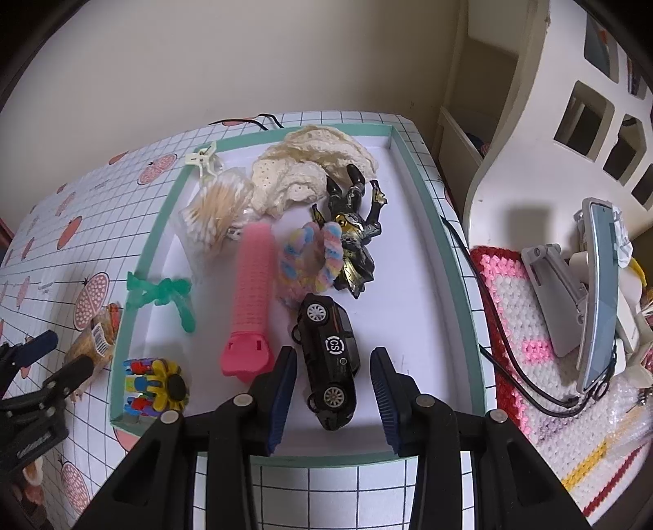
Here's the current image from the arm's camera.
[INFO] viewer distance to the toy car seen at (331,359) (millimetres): 117
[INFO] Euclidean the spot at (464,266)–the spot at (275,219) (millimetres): 161
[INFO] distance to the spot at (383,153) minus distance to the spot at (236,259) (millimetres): 62
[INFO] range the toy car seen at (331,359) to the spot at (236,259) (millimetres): 115
